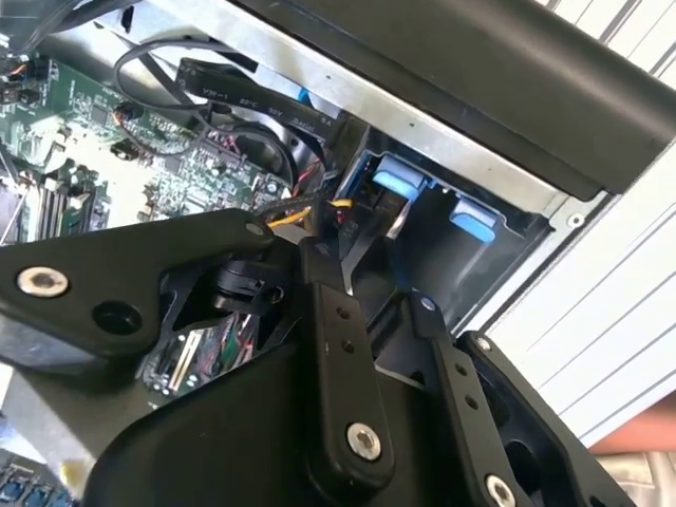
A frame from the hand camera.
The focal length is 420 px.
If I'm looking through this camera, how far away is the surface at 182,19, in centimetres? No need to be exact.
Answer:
12 centimetres, roughly.
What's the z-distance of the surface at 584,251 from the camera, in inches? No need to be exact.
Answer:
Around 13 inches.
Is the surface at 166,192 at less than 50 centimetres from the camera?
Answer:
yes
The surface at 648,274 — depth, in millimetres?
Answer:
324 millimetres.
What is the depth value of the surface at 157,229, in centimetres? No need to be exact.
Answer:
Estimated at 9 centimetres.
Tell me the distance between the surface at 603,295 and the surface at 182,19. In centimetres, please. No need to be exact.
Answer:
Estimated: 36 centimetres.
